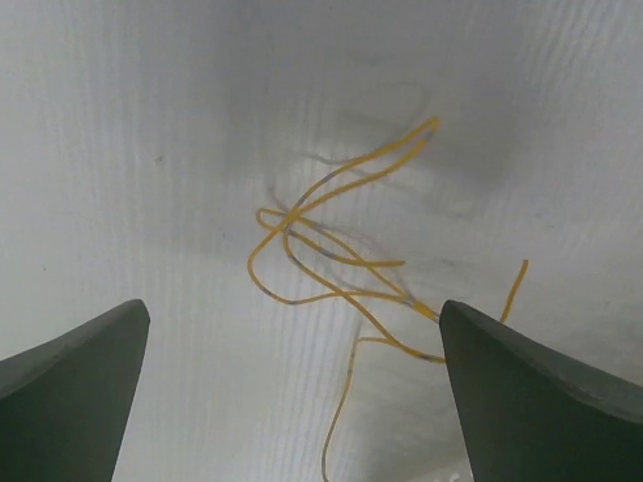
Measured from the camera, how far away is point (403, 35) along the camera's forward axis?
14.5 cm

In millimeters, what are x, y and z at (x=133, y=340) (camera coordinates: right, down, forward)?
(-52, 27, 137)

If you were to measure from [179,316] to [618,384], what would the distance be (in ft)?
0.561

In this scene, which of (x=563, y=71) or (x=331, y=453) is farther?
(x=331, y=453)

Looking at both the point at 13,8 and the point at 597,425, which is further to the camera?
the point at 13,8

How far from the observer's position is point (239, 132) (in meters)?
0.167

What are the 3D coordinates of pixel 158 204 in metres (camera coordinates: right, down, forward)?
(-0.061, -0.014, 0.187)

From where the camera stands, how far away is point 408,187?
0.169 meters

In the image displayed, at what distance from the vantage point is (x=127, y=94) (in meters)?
0.166

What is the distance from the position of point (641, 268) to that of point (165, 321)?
0.183 meters

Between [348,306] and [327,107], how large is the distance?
3.09 inches

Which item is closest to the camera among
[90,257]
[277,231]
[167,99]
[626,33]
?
[626,33]

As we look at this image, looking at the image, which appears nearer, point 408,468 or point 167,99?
point 167,99

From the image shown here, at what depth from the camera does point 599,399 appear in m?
0.081

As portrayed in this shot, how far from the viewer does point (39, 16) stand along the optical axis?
0.156 m

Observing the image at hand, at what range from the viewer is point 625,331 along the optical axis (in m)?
0.186

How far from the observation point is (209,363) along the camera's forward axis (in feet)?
0.756

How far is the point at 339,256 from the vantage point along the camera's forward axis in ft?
0.616

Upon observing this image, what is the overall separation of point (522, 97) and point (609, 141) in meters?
0.029

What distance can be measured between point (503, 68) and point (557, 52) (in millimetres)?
14

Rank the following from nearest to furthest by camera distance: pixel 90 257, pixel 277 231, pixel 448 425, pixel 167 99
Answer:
pixel 167 99 < pixel 277 231 < pixel 90 257 < pixel 448 425

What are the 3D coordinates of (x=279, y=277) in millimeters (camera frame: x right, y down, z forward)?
(-17, 14, 197)

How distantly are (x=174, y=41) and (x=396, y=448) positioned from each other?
0.200 metres
